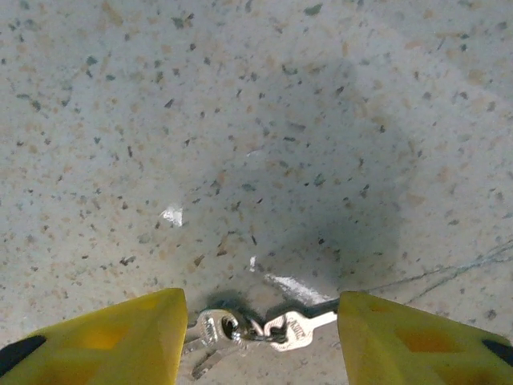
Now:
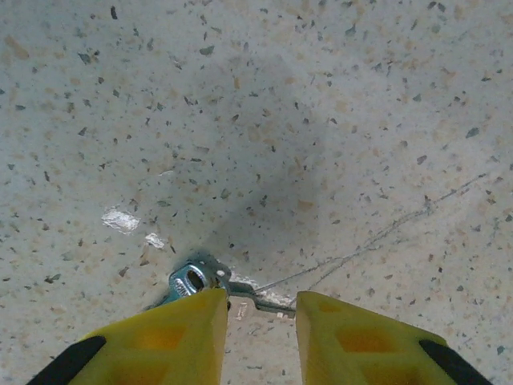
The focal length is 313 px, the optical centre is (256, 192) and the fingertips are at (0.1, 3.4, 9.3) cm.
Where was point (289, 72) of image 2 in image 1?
[412, 34]
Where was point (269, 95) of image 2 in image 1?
[383, 63]
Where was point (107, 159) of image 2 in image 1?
[192, 134]
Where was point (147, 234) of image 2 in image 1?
[228, 221]
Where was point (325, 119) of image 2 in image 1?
[453, 93]
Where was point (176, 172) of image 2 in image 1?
[266, 152]
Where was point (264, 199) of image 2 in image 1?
[366, 189]
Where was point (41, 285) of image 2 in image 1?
[116, 267]
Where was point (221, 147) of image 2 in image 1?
[320, 125]
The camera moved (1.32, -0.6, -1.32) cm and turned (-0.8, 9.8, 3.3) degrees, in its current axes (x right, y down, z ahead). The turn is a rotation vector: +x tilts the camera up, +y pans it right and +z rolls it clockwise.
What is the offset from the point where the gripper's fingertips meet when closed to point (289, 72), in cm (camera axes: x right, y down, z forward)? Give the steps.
In image 1: (412, 34)
Lens distortion: small
With the camera's turn undone = (412, 34) rotated by (0.8, -9.8, -3.3) degrees = (342, 32)
Parallax in x = 342 − 289 = 53 px
Pixels from centre = 342 − 256 = 86 px
Depth = (focal length × move right − pixels from centre × move ahead) ÷ parallax = (313 × 1.32 − 86 × (-1.32)) ÷ 53 = (413.16 − (-113.52)) ÷ 53 = 526.68 ÷ 53 = 9.9 cm
Right of the camera = (x − centre x) × depth ÷ focal length = (289 − 256) × 9.9 ÷ 313 = 1.0 cm
Down from the camera = (y − centre y) × depth ÷ focal length = (72 − 192) × 9.9 ÷ 313 = -3.8 cm
Offset = (right, down, depth) − fingertips = (1.0, -3.8, 9.9) − (0.1, 3.4, 9.3) = (0.9, -7.2, 0.6) cm
Would closing now pinch that exact spot? no
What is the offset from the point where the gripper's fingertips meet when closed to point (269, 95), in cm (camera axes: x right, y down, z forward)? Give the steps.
In image 1: (383, 63)
Lens distortion: small
With the camera's turn undone = (383, 63) rotated by (0.8, -9.8, -3.3) degrees = (317, 59)
Parallax in x = 317 − 269 = 48 px
Pixels from centre = 317 − 256 = 61 px
Depth = (focal length × move right − pixels from centre × move ahead) ÷ parallax = (313 × 1.32 − 61 × (-1.32)) ÷ 48 = (413.16 − (-80.52)) ÷ 48 = 493.68 ÷ 48 = 10.3 cm
Right of the camera = (x − centre x) × depth ÷ focal length = (269 − 256) × 10.3 ÷ 313 = 0.4 cm
Down from the camera = (y − centre y) × depth ÷ focal length = (95 − 192) × 10.3 ÷ 313 = -3.2 cm
Offset = (right, down, depth) − fingertips = (0.4, -3.2, 10.3) − (0.1, 3.4, 9.3) = (0.3, -6.6, 1.0) cm
Would closing now pinch that exact spot? no
